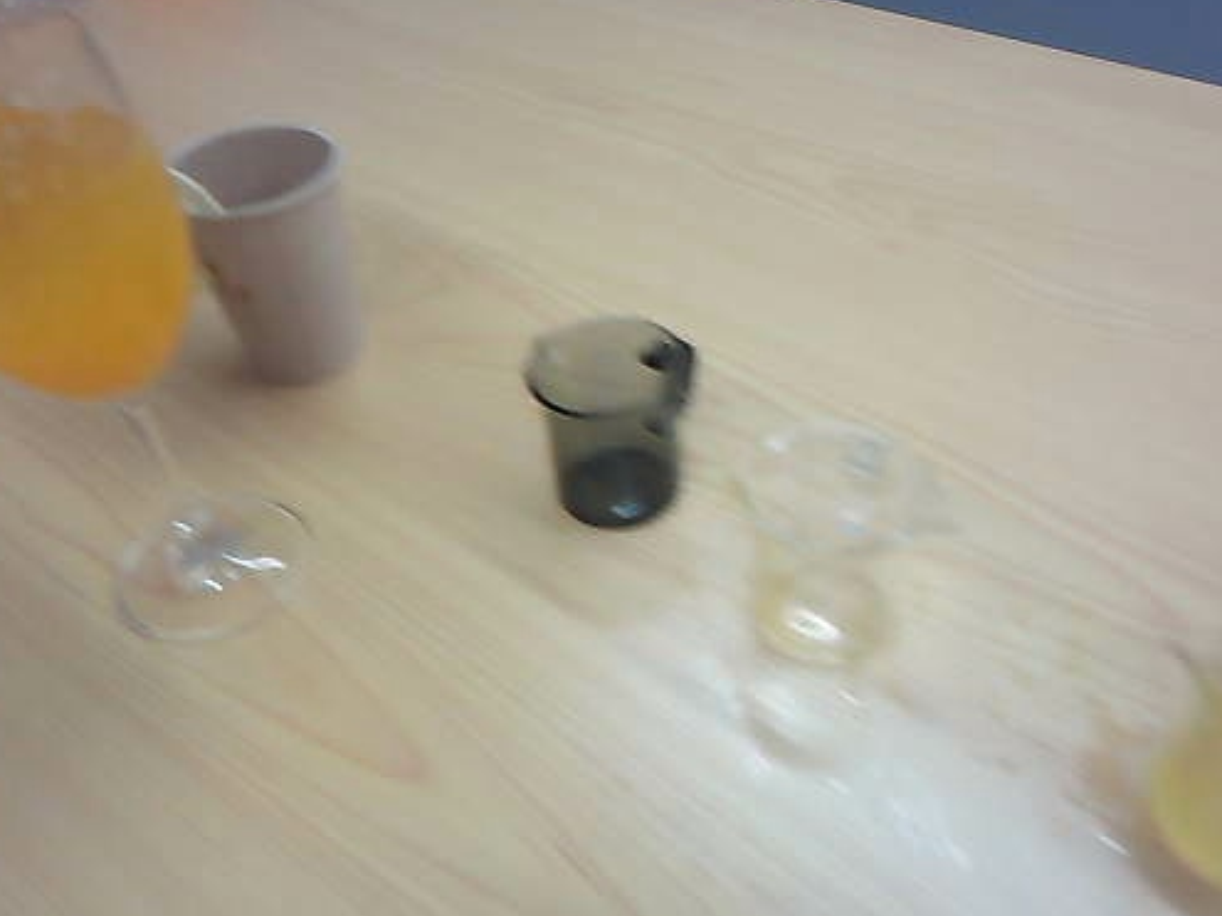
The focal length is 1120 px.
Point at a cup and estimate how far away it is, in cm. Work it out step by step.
Pixel: (270, 240)
Edge pixels: (246, 127), (320, 378)
Span in the image = √((320 − 246)² + (378 − 127)²) = 262 px
True span ≈ 10.9 cm
Distance = focal length × true span / span in the image = 1120 × 10.9 / 262 = 46.6 cm
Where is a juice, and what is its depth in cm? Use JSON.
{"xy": [35, 228], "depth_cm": 29.7}
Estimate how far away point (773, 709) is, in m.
0.37
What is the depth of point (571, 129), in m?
0.65
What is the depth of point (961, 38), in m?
0.68
